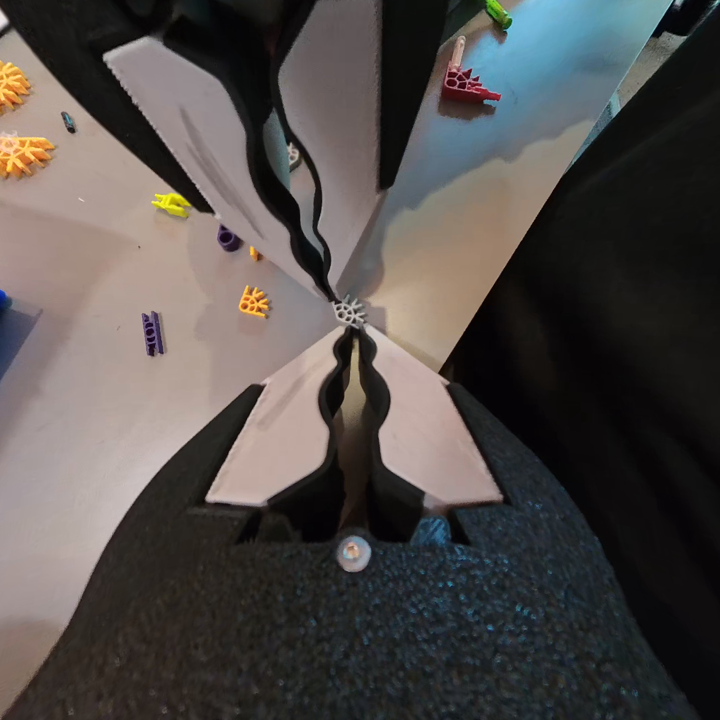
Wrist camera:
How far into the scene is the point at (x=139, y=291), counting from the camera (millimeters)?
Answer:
159 millimeters
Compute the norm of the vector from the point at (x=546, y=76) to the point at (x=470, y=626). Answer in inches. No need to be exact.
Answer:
12 inches
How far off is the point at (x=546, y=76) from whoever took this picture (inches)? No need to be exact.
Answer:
8 inches
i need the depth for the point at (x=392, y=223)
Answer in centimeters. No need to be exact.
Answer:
17 centimeters
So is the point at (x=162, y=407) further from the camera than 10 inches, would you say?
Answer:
nope
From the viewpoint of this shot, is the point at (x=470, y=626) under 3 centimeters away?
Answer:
nope
